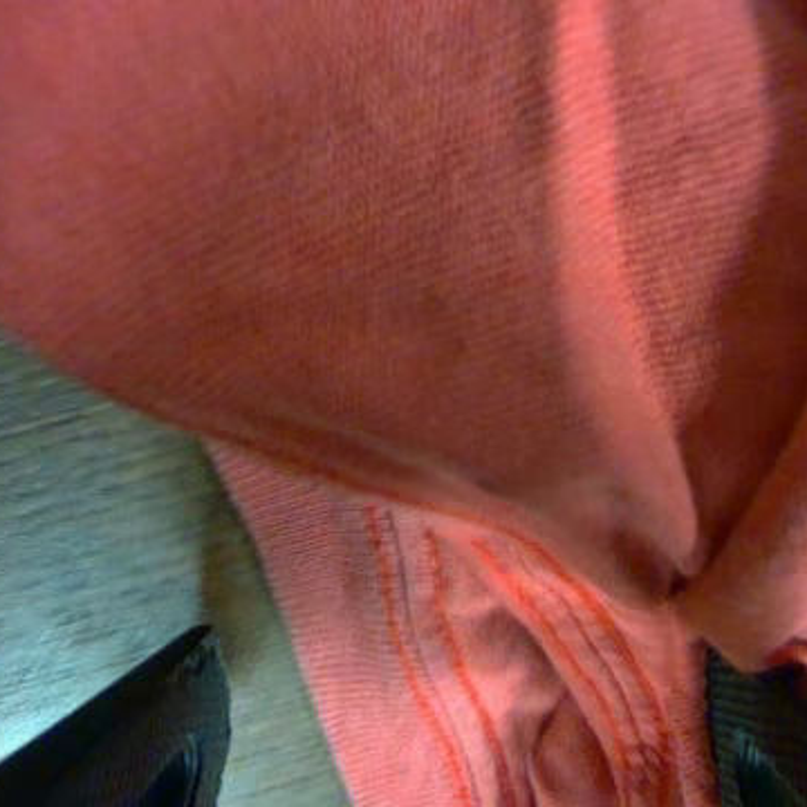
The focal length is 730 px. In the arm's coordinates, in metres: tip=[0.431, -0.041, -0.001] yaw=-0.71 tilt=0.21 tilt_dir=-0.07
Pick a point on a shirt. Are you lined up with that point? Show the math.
Shirt: pixel (653, 337)
Spot straight below the gripper: (462, 647)
Offset right in the picture ≈ 0.022 m
Offset up in the picture ≈ 0.042 m
Picture right, in the arm's axes = (cos(yaw), sin(yaw)) = (cos(-0.71), sin(-0.71)) = (0.758, -0.652)
Picture up, in the arm's axes = (-sin(yaw), cos(yaw)) = (0.652, 0.758)
Move = offset right × picture right + offset up × picture up = 0.022 × (0.758, -0.652) + 0.042 × (0.652, 0.758) = (0.044, 0.017) m
Goal = tip + move = (0.431, -0.041) + (0.044, 0.017) = (0.475, -0.024) m
Length of the move = √(0.044² + 0.017²) = 0.047 m
Lined up (within 0.02 m)? 0.047 ≥ 0.02, so no
